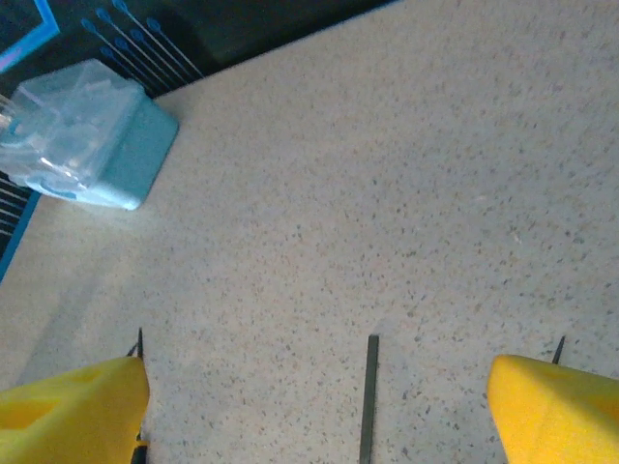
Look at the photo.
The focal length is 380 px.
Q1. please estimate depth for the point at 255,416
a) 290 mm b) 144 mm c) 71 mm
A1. a) 290 mm

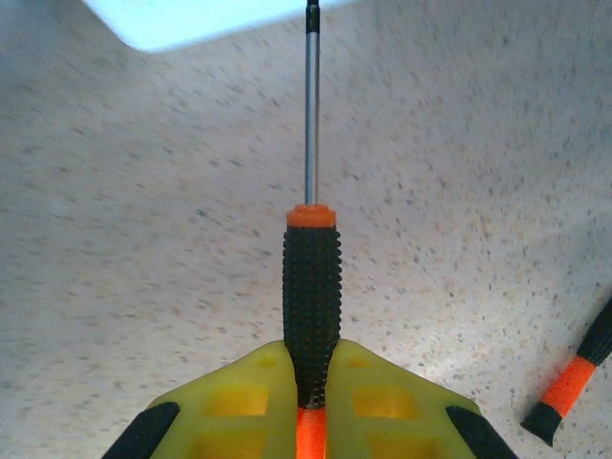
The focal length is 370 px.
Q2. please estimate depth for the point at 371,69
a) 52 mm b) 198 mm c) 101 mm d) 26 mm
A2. b) 198 mm

